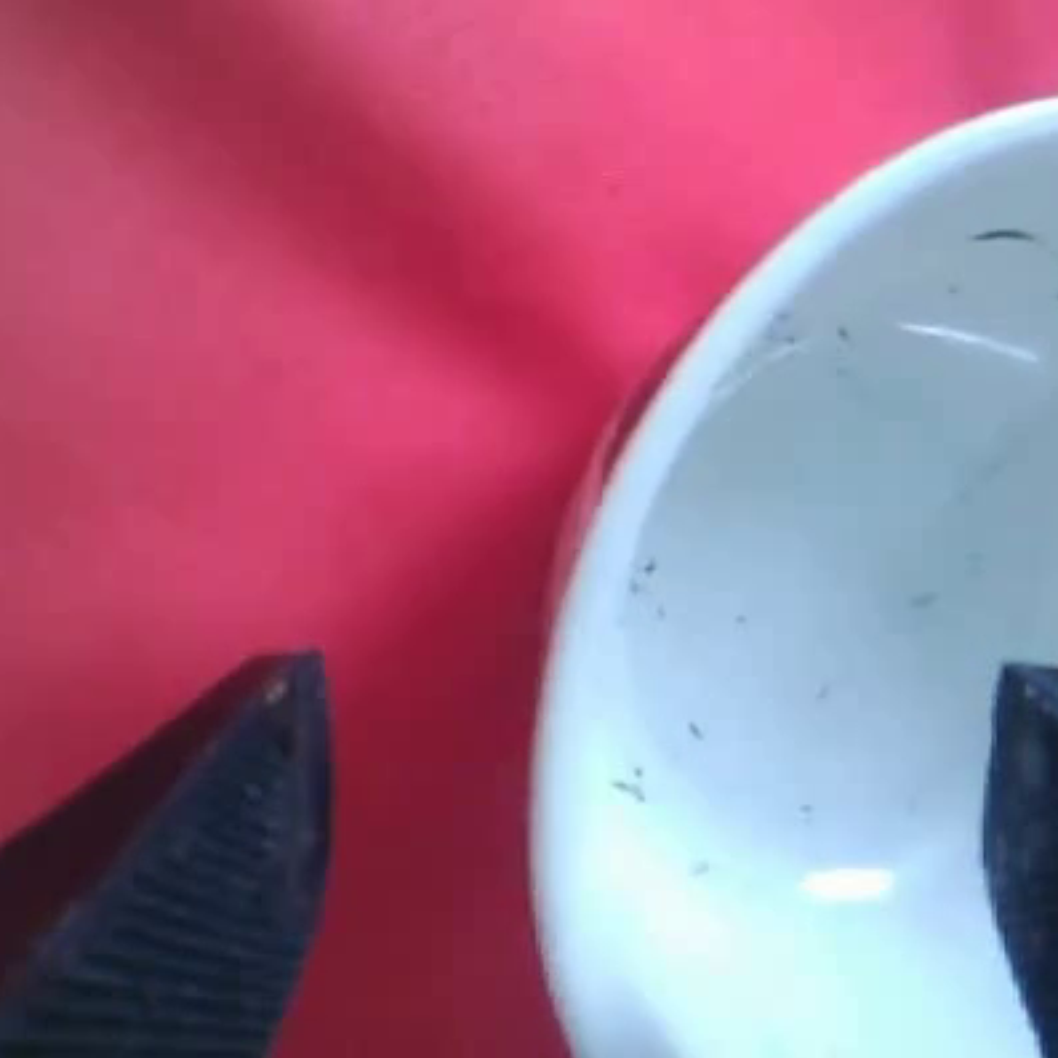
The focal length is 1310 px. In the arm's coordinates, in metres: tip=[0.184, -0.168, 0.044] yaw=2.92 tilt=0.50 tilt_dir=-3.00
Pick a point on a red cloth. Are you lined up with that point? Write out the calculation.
Red cloth: pixel (278, 177)
Spot straight below the gripper: (486, 590)
Offset right in the picture: about -0.022 m
Offset up in the picture: about 0.051 m
Picture right, in the arm's axes = (cos(yaw), sin(yaw)) = (cos(2.92), sin(2.92)) = (-0.976, 0.220)
Picture up, in the arm's axes = (-sin(yaw), cos(yaw)) = (-0.220, -0.976)
Move = offset right * picture right + offset up * picture up = -0.022 * (-0.976, 0.220) + 0.051 * (-0.220, -0.976) = (0.010, -0.055) m
Goal = tip + move = (0.184, -0.168) + (0.010, -0.055) = (0.194, -0.223) m
Length of the move = sqrt(0.010^2 + (-0.055)^2) = 0.056 m
Lined up (within 0.02 m)? 0.056 >= 0.02, so no
